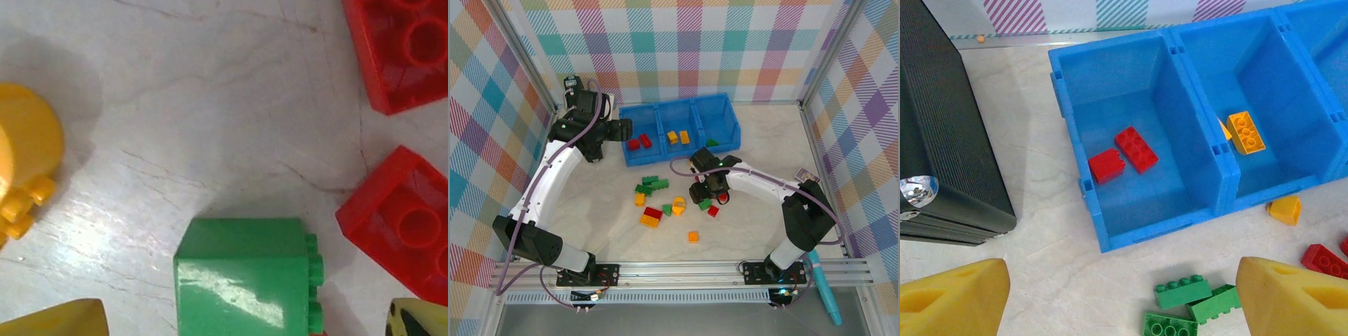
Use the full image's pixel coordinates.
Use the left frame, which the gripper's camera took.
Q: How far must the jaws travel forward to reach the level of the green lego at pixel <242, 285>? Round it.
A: 0.03 m.
